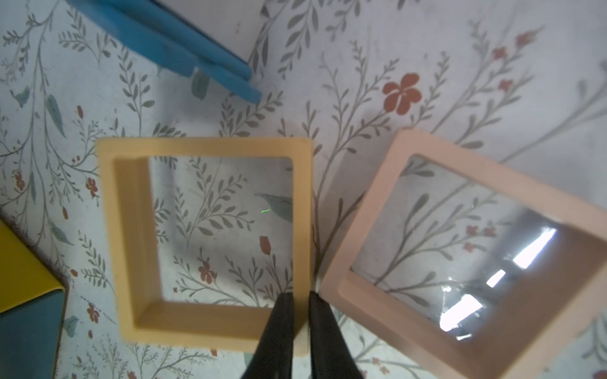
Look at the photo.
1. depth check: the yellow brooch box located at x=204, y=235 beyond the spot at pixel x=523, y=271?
yes
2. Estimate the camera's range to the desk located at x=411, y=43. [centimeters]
8.1 centimeters
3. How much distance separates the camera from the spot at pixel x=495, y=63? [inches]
2.9 inches
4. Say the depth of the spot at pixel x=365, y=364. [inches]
4.2 inches
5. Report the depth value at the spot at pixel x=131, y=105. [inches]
5.3 inches
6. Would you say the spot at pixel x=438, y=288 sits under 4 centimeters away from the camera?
no
